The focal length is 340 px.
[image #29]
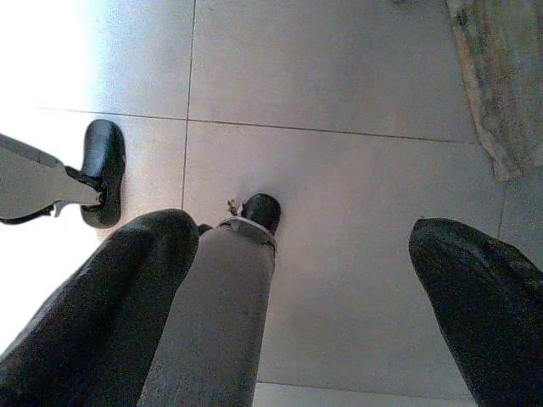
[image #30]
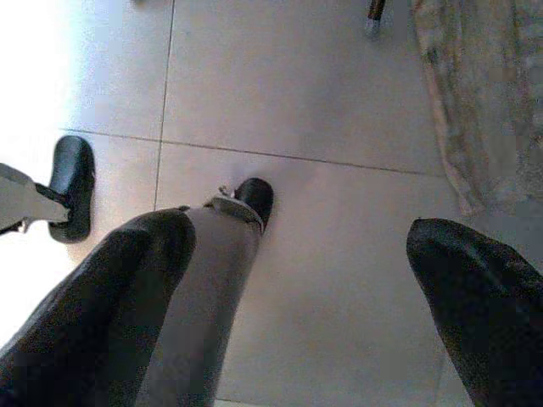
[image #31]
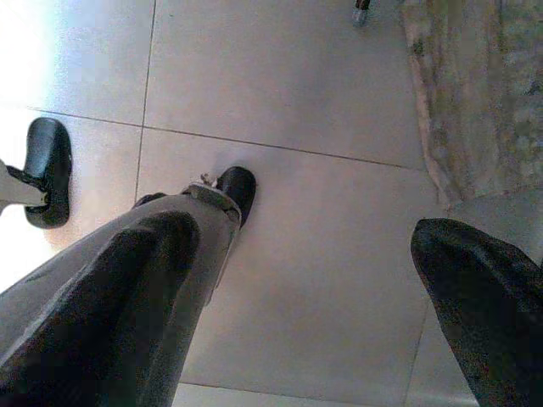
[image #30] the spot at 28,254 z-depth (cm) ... 64
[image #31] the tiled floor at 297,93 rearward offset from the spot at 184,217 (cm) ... 48
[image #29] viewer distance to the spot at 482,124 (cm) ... 58
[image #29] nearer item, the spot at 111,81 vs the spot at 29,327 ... spot at 29,327
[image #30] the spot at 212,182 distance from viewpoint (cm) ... 61
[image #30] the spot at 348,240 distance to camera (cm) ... 62
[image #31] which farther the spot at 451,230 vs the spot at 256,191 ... spot at 256,191
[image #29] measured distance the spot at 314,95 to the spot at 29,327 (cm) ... 58
